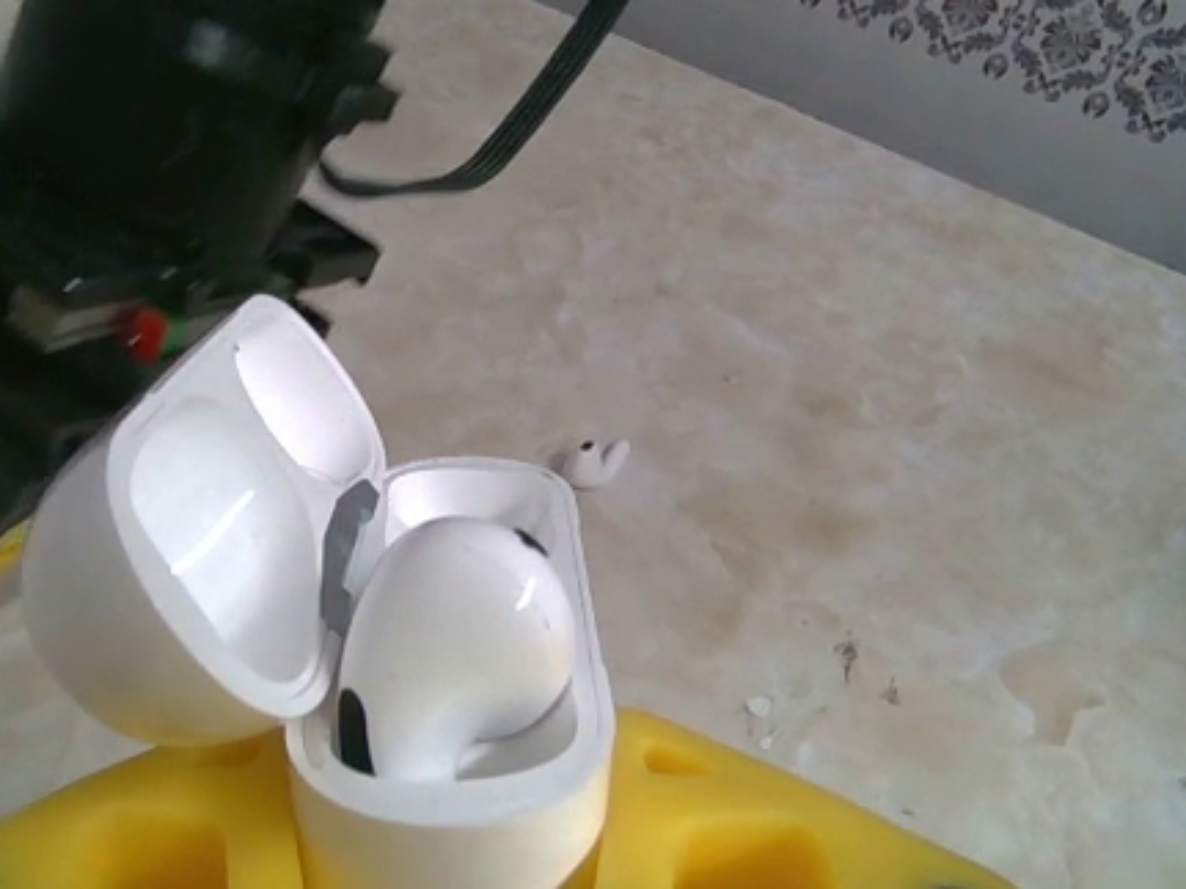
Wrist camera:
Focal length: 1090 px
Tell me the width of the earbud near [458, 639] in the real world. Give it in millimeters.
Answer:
approx. 15 mm
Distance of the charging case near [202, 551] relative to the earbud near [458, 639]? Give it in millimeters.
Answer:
approx. 17 mm
